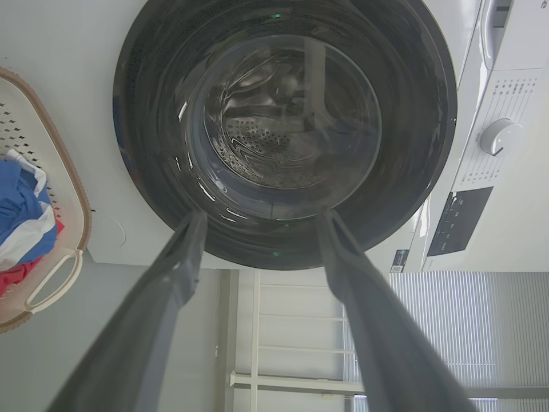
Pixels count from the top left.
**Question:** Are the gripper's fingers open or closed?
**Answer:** Open

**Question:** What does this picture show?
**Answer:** A sideways view of a white front-loading washing machine with a round dark-rimmed door, two grey gripper fingers in front of it, and a basket of clothes to one side.

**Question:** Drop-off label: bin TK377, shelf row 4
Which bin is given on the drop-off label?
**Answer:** TK377

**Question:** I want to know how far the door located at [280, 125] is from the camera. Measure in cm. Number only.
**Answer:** 48

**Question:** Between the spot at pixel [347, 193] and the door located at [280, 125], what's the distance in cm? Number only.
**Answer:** 16

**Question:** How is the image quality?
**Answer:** Slightly hazy, with blurry gripper fingers

